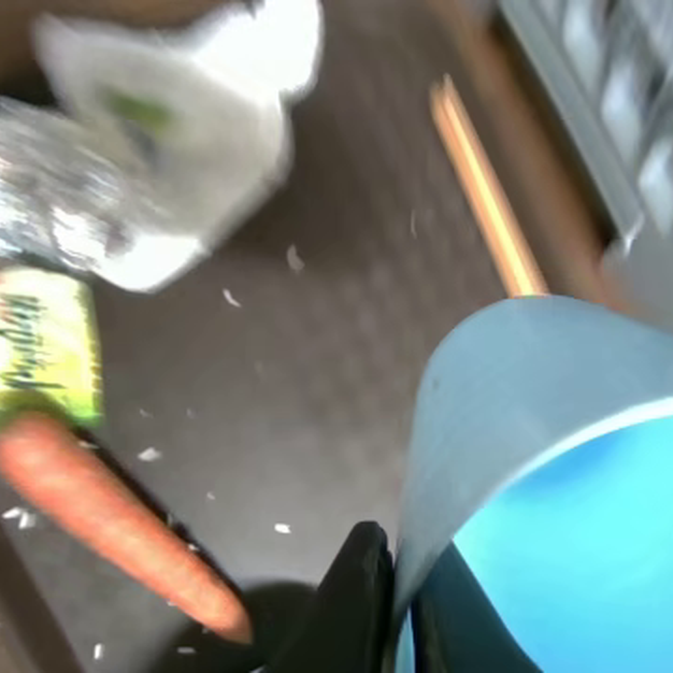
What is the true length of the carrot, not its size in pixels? 127 mm
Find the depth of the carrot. 232 mm
